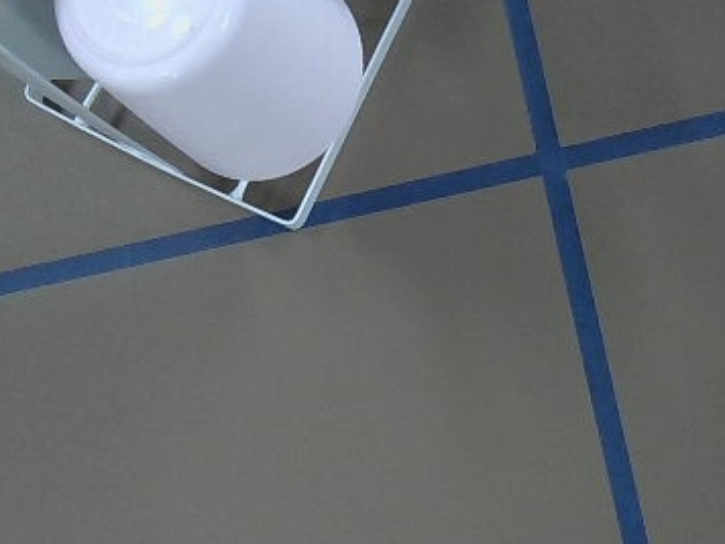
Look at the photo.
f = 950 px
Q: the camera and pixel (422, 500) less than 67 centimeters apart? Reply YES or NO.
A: YES.
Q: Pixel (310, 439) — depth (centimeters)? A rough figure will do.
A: 40 centimeters.
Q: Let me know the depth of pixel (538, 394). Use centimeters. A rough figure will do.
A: 39 centimeters.
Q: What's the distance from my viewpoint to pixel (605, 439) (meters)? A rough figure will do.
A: 0.38 meters.
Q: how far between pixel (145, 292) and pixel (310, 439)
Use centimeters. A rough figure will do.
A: 10 centimeters.
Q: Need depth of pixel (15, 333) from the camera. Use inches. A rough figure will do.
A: 17 inches.
